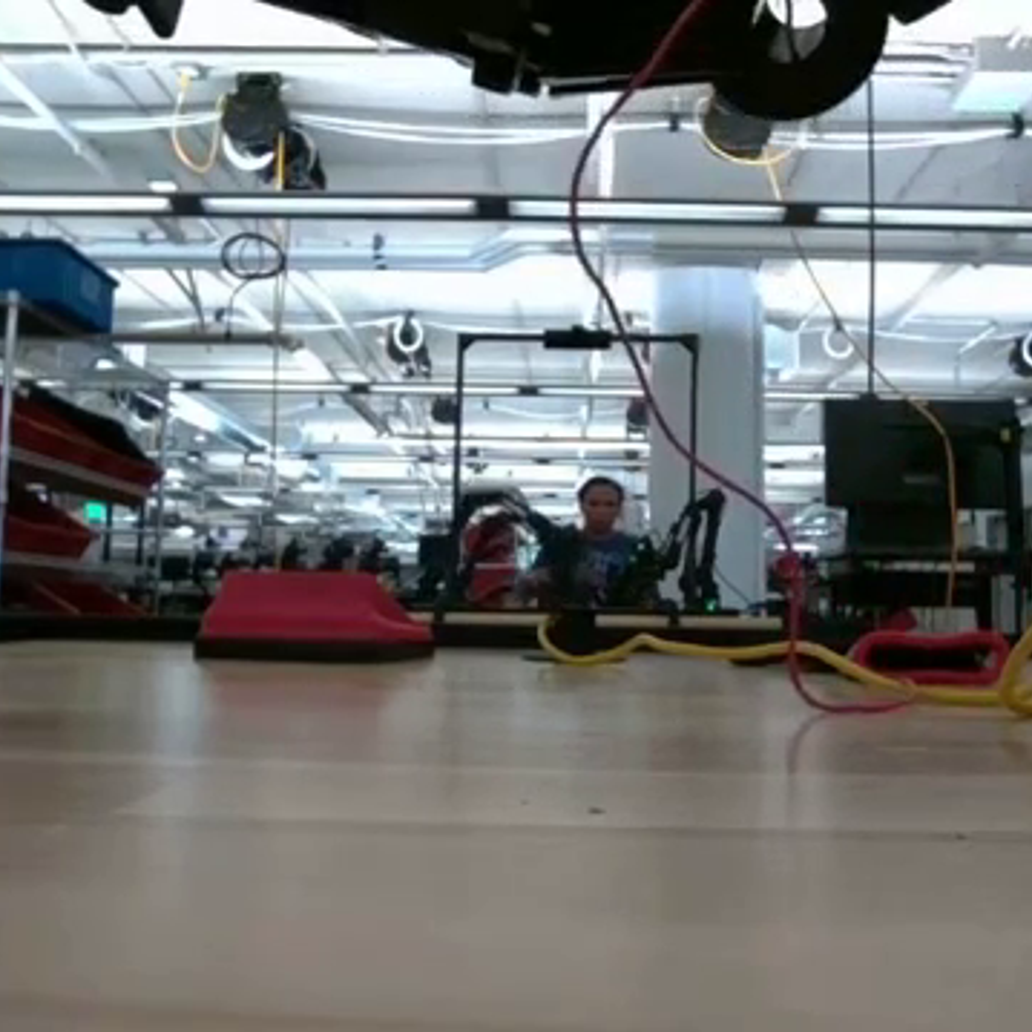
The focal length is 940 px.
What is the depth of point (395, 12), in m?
0.318
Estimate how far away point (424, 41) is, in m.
0.330
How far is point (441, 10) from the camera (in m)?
0.254
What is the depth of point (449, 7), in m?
0.251
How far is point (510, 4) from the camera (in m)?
0.249
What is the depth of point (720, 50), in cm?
31.8
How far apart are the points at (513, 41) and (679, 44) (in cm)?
8.6
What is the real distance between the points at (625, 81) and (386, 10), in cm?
9.1
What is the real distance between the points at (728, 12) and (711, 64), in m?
0.016
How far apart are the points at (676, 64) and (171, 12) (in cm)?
17.7
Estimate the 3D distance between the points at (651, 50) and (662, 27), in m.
0.008
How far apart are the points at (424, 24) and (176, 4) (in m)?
0.090
